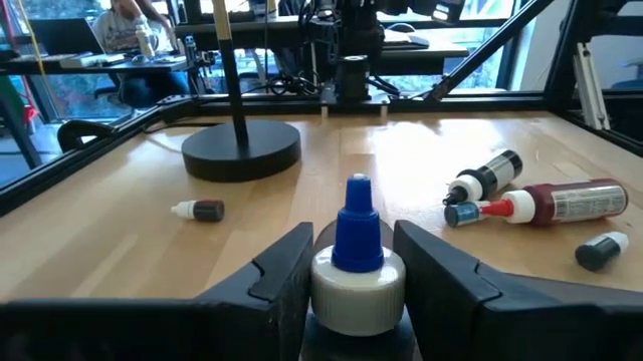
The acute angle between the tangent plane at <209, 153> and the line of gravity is 88°.
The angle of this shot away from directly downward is 62°.
